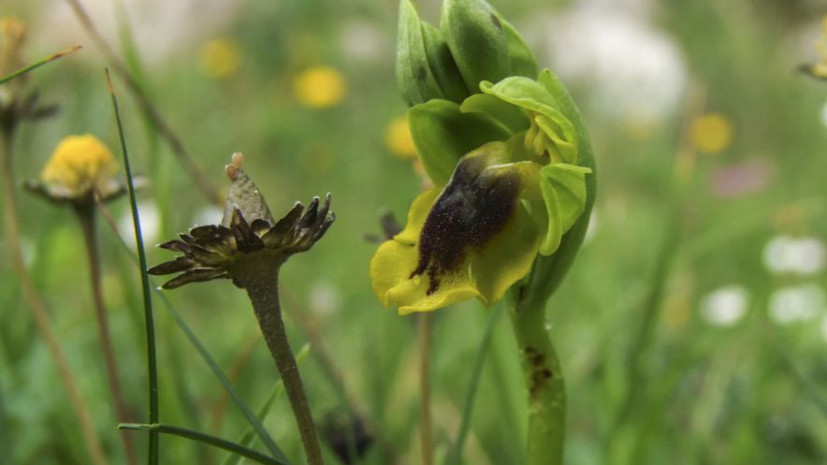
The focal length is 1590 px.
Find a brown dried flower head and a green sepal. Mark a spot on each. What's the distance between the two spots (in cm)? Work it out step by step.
Brown dried flower head: at (243, 237), depth ≈ 10.5 cm
Green sepal: at (574, 234), depth ≈ 11.5 cm
Difference in the image plane ≈ 2.2 cm
Depth difference = 11.5 − 10.5 = 1.0 cm
Straight-line distance = √(difference in the image plane² + depth difference²) = √(2.2² + 1.0²) = 2.4 cm
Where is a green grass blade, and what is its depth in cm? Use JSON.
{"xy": [466, 427], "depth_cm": 13.8}
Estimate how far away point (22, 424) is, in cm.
18.4
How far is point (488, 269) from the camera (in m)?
0.11
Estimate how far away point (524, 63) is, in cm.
11.7
